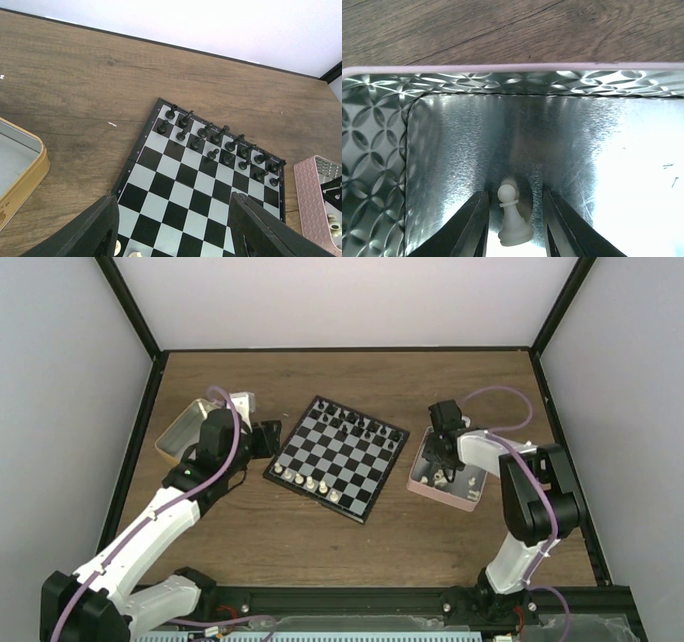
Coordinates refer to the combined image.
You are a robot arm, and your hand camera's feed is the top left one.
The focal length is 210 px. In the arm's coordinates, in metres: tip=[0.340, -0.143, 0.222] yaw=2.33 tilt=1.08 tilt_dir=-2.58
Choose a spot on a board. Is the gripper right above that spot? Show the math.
Board: at (187, 187)
Where the gripper would land: (117, 248)
Offset right in the picture ≈ 0.091 m
Offset up in the picture ≈ 0.084 m
Picture right, in the arm's axes = (cos(yaw), sin(yaw)) = (cos(2.33), sin(2.33)) = (-0.688, 0.725)
Picture up, in the arm's axes = (-sin(yaw), cos(yaw)) = (-0.725, -0.688)
Move = offset right · picture right + offset up · picture up = 0.091 · (-0.688, 0.725) + 0.084 · (-0.725, -0.688) = (-0.124, 0.008) m
Target = tip + move = (0.340, -0.143) + (-0.124, 0.008) = (0.216, -0.135) m
Distance to move = √((-0.124)² + 0.008²) = 0.124 m
Lined up (within 0.02 m)? 0.124 ≥ 0.02, so no
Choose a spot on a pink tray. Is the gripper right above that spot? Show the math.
Pink tray: at (307, 198)
Where the gripper would land: (117, 248)
Offset right in the picture ≈ 0.332 m
Offset up in the picture ≈ 0.090 m
Picture right, in the arm's axes = (cos(yaw), sin(yaw)) = (cos(2.33), sin(2.33)) = (-0.688, 0.725)
Picture up, in the arm's axes = (-sin(yaw), cos(yaw)) = (-0.725, -0.688)
Move = offset right · picture right + offset up · picture up = 0.332 · (-0.688, 0.725) + 0.090 · (-0.725, -0.688) = (-0.294, 0.179) m
Target = tip + move = (0.340, -0.143) + (-0.294, 0.179) = (0.046, 0.036) m
Distance to move = √((-0.294)² + 0.179²) = 0.344 m
Lined up (within 0.02 m)? 0.344 ≥ 0.02, so no
